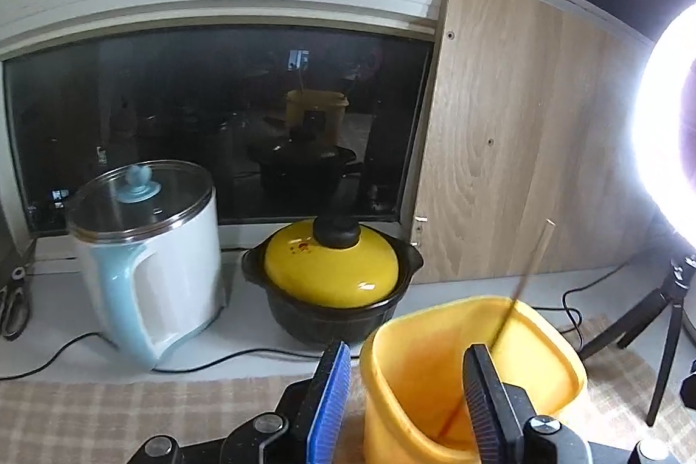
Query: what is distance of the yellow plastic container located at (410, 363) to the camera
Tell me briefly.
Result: The camera sees the yellow plastic container located at (410, 363) at a depth of 268 millimeters.
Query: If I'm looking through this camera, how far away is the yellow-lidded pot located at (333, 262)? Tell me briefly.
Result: Measured from the camera, the yellow-lidded pot located at (333, 262) is 363 millimeters away.
